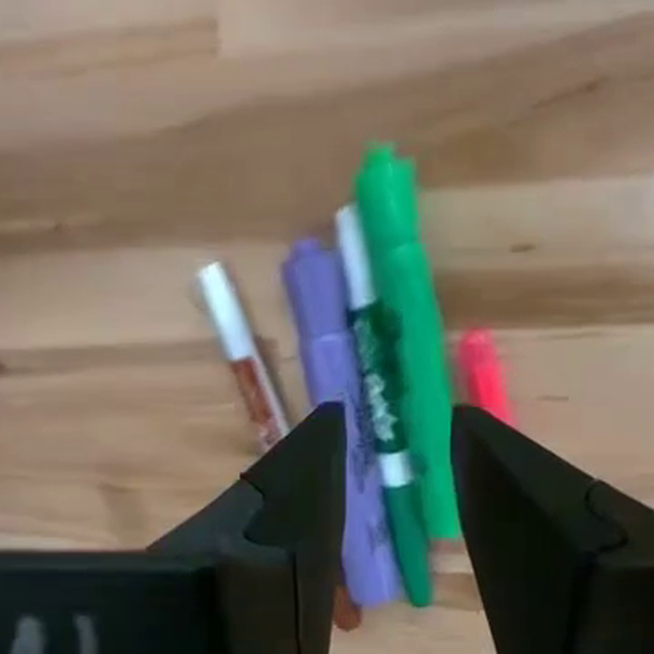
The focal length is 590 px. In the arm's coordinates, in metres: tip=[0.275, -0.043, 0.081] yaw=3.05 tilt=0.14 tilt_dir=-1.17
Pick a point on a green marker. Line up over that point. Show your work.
Green marker: pixel (395, 309)
Spot straight below the gripper: (403, 344)
Error right in the picture ≈ -0.003 m
Error up in the picture ≈ 0.010 m
Picture right, in the arm's axes = (cos(yaw), sin(yaw)) = (cos(3.05), sin(3.05)) = (-0.996, 0.091)
Picture up, in the arm's axes = (-sin(yaw), cos(yaw)) = (-0.091, -0.996)
Move = error right · picture right + error up · picture up = -0.003 · (-0.996, 0.091) + 0.010 · (-0.091, -0.996) = (0.002, -0.010) m
Target = tip + move = (0.275, -0.043) + (0.002, -0.010) = (0.277, -0.053) m
Length of the move = √(0.002² + (-0.010)²) = 0.010 m
Lined up to begin with (within 0.02 m)? 0.010 < 0.02, so yes
